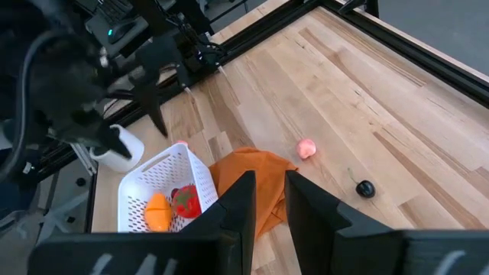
If this photo were rotated 90 degrees counterclockwise, would the pink toy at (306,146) be below or above the red tomato at (186,205)?
above
If you push the pink toy sideways from its right side, as seen from the camera, does it move away from the gripper or toward the gripper?
toward the gripper
Which of left or right would make the claim 'the red tomato at (186,205) isn't on the gripper's ___' the truth, judging by the camera view?
right
